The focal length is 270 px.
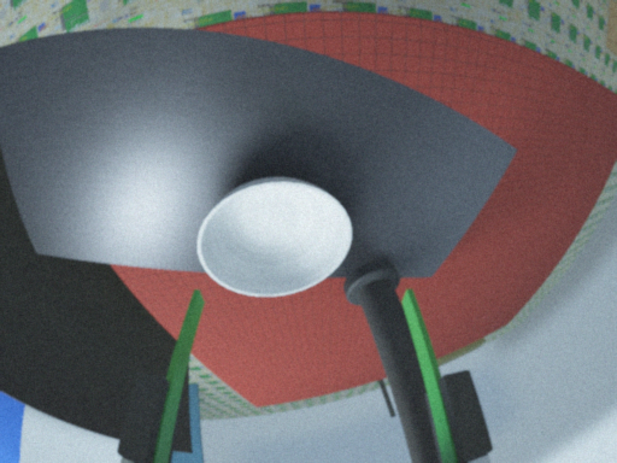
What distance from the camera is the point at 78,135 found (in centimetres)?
17.0

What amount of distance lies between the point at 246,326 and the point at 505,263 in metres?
0.583

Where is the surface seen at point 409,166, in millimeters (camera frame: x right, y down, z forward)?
(112, -72, 277)

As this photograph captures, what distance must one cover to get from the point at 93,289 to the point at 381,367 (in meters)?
0.886

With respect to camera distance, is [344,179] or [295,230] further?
[295,230]

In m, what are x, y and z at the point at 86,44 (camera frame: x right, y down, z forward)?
(-0.179, -0.151, 0.123)

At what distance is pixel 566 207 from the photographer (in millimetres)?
439

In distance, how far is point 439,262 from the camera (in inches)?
16.57

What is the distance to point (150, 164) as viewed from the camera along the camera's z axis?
21.2 cm

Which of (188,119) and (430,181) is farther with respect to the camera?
(430,181)

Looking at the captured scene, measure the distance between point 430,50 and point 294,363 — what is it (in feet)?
2.095

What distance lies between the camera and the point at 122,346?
1.912 feet

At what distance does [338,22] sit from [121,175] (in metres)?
0.237

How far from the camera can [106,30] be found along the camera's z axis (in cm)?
12.3

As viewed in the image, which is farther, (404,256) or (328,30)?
(404,256)

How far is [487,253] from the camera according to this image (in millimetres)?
452

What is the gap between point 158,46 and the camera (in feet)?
0.487
